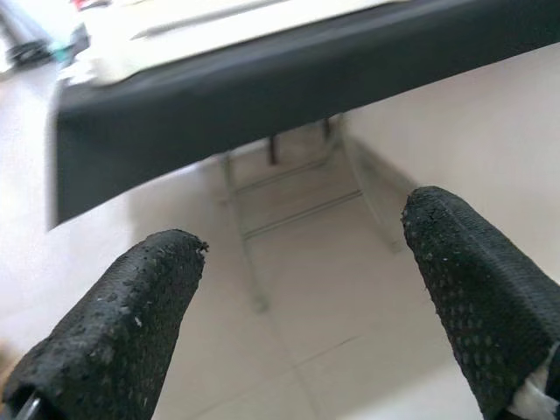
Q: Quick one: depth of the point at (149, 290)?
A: 7.1 cm
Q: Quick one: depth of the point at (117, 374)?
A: 6.0 cm
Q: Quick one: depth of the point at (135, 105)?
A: 42.9 cm
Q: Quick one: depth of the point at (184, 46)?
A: 49.2 cm
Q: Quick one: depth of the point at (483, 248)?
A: 7.0 cm
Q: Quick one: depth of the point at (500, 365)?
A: 6.4 cm
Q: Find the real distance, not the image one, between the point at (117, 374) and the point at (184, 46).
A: 51.0 cm
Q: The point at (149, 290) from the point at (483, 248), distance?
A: 6.7 cm
